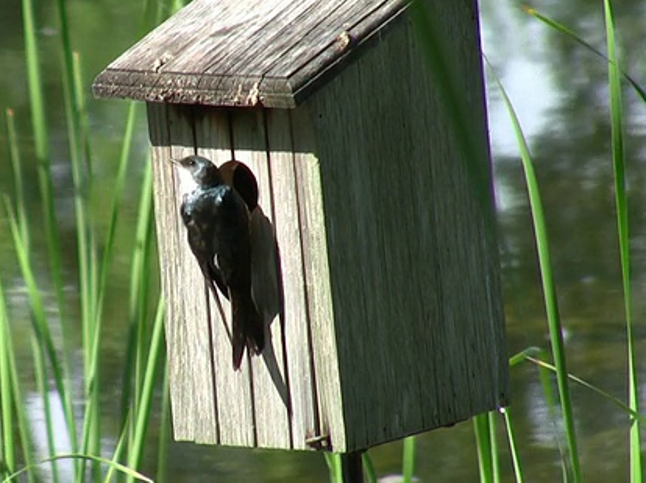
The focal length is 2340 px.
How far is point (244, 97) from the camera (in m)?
1.46
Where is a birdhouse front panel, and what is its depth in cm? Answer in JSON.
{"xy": [208, 318], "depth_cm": 155.7}
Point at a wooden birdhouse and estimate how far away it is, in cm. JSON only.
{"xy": [333, 193], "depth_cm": 148.1}
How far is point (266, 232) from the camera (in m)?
1.51
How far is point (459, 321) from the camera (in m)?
1.56
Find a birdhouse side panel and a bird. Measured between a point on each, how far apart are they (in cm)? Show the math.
Birdhouse side panel: at (411, 231), depth ≈ 153.4 cm
Bird: at (222, 246), depth ≈ 148.5 cm
Offset in the image plane ≈ 12.6 cm
Depth offset = 153.4 - 148.5 = 4.9 cm
Total distance = √(offset in the image plane² + depth offset²) = √(12.6² + 4.9²) = 13.5 cm
